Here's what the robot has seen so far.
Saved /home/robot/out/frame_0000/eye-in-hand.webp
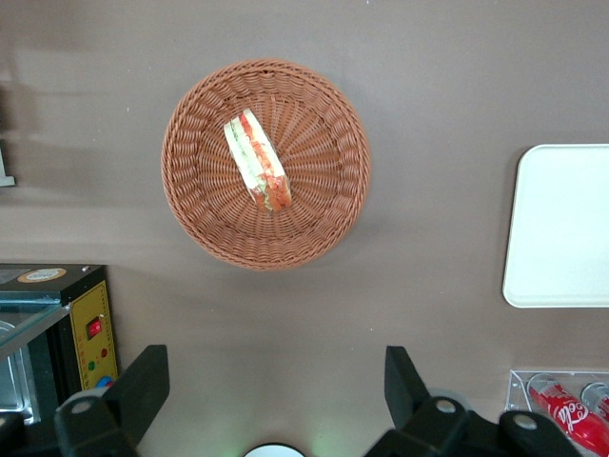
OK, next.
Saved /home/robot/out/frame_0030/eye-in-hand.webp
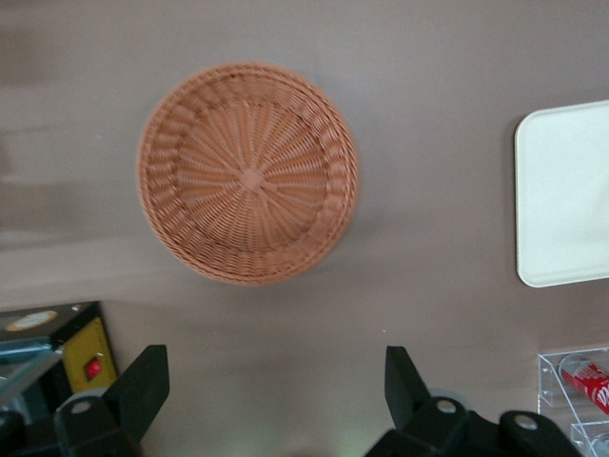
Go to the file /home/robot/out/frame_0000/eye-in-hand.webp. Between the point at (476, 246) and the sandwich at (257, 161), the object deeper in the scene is the point at (476, 246).
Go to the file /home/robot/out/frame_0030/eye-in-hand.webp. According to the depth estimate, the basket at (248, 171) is 52.9 centimeters from the camera.
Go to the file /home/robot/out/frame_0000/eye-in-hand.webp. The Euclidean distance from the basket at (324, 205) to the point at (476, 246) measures 25.7 centimeters.
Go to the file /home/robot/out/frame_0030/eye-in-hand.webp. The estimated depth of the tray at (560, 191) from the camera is 54.8 centimeters.
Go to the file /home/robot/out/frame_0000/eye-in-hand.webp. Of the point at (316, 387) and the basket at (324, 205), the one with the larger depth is the point at (316, 387).
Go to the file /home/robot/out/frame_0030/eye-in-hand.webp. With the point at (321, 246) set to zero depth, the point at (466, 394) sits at 11.2 centimeters.
